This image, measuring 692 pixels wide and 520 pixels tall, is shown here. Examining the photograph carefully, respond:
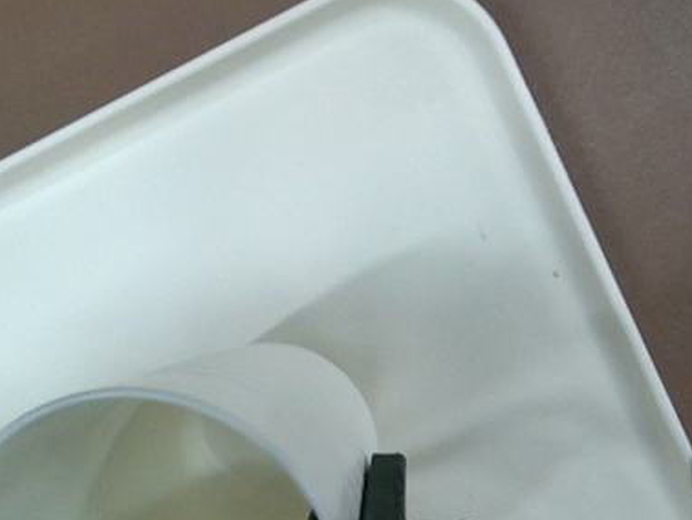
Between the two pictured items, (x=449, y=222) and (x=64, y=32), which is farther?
(x=64, y=32)

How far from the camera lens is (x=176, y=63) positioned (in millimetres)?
212

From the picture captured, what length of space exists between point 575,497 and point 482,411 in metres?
0.035

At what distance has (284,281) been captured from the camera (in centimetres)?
20.8

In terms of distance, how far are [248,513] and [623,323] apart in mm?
113

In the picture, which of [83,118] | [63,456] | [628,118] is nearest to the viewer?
[63,456]

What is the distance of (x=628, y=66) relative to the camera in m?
0.184

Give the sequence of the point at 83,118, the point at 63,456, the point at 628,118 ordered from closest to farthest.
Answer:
the point at 63,456 < the point at 628,118 < the point at 83,118

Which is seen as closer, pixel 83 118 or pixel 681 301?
pixel 681 301

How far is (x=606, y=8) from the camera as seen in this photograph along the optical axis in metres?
0.184

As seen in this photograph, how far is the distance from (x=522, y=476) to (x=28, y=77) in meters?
0.188

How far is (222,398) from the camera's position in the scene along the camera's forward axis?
0.125 metres

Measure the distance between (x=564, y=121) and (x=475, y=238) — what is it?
0.041m

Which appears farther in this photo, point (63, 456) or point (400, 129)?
point (400, 129)

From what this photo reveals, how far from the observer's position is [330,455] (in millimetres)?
139

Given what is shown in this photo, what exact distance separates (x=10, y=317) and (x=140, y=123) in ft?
0.242

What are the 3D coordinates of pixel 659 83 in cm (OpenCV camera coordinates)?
(8.5, -4.8, 18.3)

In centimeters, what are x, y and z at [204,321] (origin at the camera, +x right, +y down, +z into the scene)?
(-4.1, 1.8, 21.4)

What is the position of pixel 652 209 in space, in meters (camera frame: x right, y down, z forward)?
(0.084, -0.014, 0.186)

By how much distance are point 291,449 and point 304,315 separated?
88 millimetres

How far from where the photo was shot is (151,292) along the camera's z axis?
21.7cm

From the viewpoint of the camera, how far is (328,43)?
19.9 cm

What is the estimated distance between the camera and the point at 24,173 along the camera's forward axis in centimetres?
21.9
